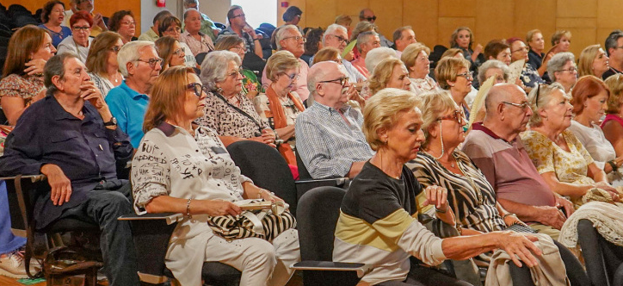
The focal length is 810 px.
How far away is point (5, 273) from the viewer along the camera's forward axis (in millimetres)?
3896

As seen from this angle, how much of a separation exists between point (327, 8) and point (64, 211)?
826 cm

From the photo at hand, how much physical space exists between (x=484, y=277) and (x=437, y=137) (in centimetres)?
54

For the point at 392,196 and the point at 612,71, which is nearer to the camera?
the point at 392,196

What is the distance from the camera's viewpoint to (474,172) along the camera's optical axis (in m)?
3.07

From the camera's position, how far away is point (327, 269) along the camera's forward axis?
2421 millimetres

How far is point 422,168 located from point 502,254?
0.67 metres

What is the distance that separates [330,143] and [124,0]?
30.6 feet

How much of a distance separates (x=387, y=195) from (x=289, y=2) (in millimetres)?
9502

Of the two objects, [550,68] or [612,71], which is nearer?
[550,68]

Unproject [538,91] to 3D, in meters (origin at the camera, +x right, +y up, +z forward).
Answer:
(1.03, 0.23, 3.65)

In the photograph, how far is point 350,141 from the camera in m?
3.85

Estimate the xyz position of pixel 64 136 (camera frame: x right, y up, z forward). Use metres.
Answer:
(-1.07, 0.03, 3.56)

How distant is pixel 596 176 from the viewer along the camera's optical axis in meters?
3.83

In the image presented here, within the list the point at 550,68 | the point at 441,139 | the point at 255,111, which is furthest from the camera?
the point at 550,68

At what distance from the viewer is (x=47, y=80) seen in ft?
11.8

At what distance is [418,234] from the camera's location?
2.39m

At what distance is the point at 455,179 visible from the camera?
2.92m

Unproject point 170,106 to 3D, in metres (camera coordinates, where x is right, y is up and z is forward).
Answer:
(-0.53, 0.14, 3.07)

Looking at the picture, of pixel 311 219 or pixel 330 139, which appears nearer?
pixel 311 219

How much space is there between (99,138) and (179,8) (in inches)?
369

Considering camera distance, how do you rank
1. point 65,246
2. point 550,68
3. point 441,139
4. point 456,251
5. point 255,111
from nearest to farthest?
point 456,251
point 441,139
point 65,246
point 255,111
point 550,68

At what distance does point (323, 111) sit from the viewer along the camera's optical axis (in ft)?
12.7
